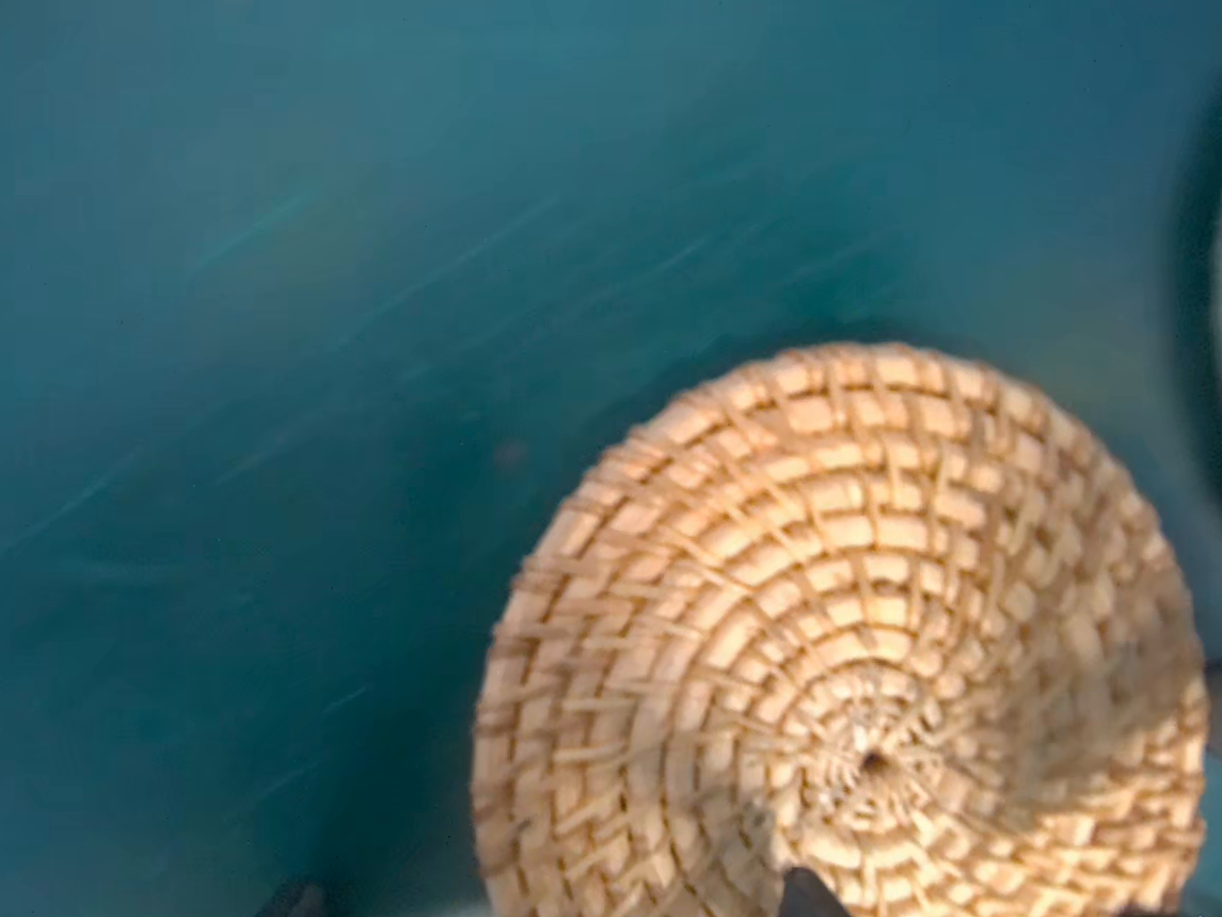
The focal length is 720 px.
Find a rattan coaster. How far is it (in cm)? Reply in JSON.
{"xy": [850, 655], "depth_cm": 9.5}
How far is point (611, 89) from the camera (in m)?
0.092
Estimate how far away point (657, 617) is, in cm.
9.3
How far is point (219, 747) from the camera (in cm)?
9.4
